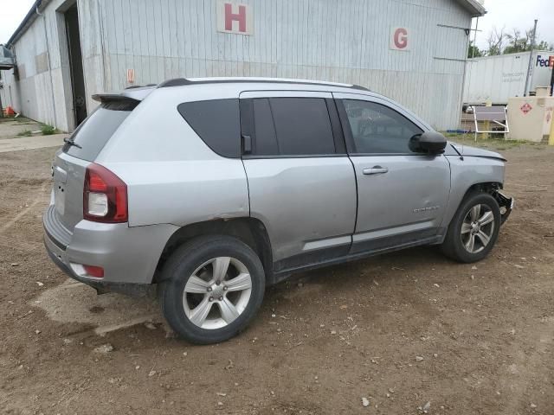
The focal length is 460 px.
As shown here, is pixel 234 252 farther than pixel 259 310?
No

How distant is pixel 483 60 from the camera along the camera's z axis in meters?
25.4

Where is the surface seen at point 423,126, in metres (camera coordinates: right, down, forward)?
(1.35, -0.75, 4.23)

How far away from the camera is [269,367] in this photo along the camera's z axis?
9.84ft

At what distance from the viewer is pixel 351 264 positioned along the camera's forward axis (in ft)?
15.4

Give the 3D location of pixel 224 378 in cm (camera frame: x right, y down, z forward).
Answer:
(-33, 107, 288)

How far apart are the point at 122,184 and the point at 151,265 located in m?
0.55

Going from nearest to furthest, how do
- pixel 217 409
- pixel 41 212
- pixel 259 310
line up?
pixel 217 409 → pixel 259 310 → pixel 41 212

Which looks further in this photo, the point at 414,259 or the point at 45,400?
the point at 414,259

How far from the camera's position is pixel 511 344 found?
10.7 feet

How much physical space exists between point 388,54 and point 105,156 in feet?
51.8

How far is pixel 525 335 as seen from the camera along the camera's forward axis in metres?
3.36

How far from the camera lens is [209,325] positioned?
3.21 meters

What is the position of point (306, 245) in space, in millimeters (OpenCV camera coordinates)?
(230, 290, 3539)

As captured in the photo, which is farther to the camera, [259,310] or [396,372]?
[259,310]

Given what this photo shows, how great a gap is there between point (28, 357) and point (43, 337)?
0.26 m

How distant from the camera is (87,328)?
11.4 ft

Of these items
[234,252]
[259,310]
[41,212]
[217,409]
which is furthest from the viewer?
[41,212]

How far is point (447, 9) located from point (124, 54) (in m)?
12.6

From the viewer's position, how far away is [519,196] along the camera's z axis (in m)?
7.50

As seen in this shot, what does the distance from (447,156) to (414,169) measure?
1.74ft

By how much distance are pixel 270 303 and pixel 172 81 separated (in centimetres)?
195

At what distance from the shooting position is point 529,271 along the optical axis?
455cm
